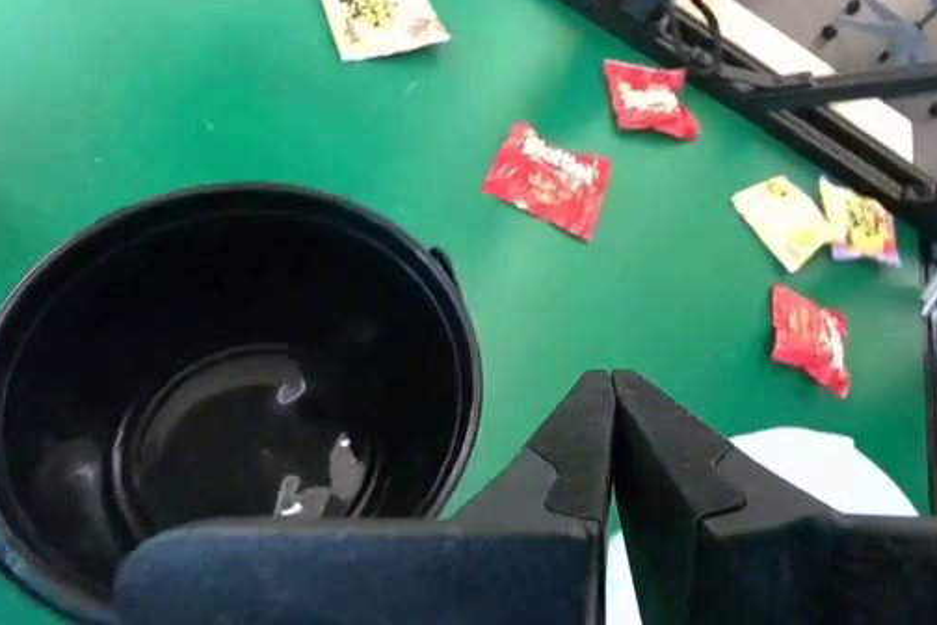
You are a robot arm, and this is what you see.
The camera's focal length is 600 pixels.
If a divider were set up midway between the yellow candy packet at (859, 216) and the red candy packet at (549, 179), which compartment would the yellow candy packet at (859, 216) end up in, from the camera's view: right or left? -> Right
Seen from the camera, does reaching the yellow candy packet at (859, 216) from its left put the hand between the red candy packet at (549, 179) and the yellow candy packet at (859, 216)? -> Yes
